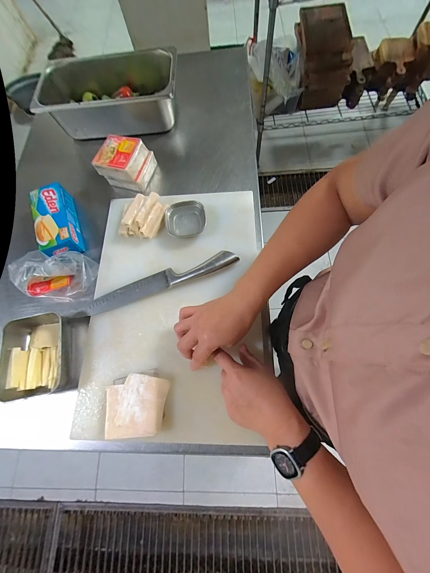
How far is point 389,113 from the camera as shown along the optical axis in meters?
1.401

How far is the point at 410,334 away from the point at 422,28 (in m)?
2.033

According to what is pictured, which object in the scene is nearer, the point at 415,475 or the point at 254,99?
the point at 415,475

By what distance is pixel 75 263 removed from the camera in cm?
47.5

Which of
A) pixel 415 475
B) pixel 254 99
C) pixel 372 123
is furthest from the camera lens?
pixel 372 123

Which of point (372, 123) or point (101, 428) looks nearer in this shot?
point (101, 428)

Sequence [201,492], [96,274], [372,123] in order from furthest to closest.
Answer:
[372,123]
[201,492]
[96,274]

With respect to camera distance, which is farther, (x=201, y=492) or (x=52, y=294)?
(x=201, y=492)

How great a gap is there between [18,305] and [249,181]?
1.772 ft

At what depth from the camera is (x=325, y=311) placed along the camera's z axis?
0.287m

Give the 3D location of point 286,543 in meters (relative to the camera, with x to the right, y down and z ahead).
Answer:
(0.343, 1.231, 1.151)

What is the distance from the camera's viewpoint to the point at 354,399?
7.14 inches

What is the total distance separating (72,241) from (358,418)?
51.8 cm

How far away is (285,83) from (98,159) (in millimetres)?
1153

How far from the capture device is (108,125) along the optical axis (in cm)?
57.8

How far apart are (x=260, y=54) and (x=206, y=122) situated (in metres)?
1.130

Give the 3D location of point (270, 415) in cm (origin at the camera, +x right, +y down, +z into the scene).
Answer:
(6.7, 15.7, 29.3)

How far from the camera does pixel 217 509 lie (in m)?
1.066

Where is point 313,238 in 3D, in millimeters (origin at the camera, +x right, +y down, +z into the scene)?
(131, -65, 320)

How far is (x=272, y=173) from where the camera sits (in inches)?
66.21

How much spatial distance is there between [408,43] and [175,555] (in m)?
2.807

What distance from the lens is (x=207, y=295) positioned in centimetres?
43.8

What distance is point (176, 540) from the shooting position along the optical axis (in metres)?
1.172
